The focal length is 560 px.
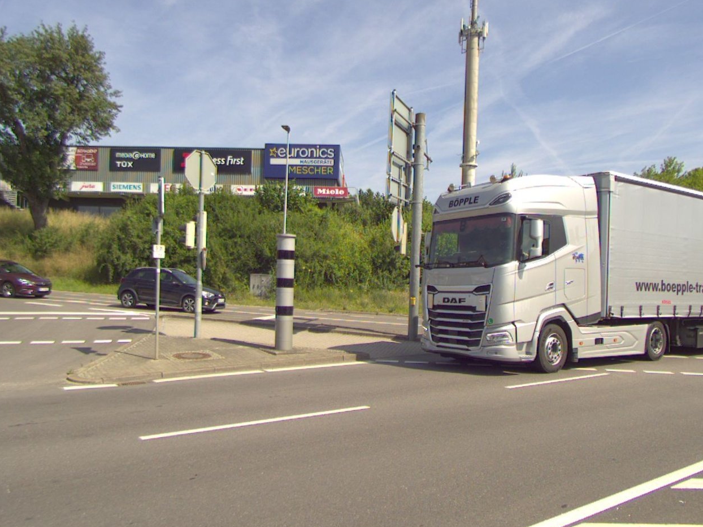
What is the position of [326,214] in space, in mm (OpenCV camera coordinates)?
(-1546, -2801, 33845)

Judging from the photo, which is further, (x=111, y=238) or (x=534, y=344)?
(x=111, y=238)

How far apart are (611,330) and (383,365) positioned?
5209 mm

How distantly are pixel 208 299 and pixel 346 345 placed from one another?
8146 millimetres

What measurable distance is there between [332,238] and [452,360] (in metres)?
21.9

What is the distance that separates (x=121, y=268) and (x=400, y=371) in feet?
75.6

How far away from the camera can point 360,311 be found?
2507cm

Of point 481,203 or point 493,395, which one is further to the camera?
point 481,203

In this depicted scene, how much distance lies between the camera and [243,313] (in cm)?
1964

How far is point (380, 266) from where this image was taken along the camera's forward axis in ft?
105

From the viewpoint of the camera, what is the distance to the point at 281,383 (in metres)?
8.96

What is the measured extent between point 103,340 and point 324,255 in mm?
19118

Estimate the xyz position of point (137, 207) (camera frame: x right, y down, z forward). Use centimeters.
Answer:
(-1378, -347, 3529)

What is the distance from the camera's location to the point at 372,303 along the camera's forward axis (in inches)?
1119

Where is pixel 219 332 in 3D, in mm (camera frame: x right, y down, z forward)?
(-3525, 1767, 14624)

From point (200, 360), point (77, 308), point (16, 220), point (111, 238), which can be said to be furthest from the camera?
point (16, 220)

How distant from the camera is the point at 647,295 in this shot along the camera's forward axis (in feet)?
43.2

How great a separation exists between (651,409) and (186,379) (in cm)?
694

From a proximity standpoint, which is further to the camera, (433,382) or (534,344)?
(534,344)

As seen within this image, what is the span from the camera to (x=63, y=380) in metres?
8.81

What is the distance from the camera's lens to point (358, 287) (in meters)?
30.2

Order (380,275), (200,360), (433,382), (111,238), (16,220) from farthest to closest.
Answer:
(16,220), (380,275), (111,238), (200,360), (433,382)

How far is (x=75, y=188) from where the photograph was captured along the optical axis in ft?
167
